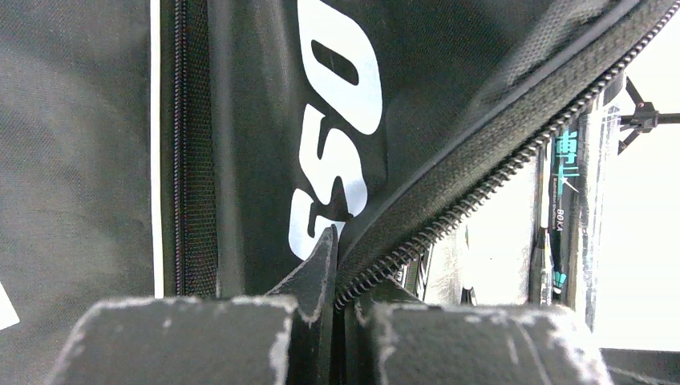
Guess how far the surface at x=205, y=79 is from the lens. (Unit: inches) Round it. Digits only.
6
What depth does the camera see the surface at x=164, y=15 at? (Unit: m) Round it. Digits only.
0.13
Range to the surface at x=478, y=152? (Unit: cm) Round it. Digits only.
8
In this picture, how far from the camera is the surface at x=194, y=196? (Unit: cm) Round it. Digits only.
15
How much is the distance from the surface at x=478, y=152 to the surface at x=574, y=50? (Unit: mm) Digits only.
33
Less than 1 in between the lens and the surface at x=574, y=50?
No
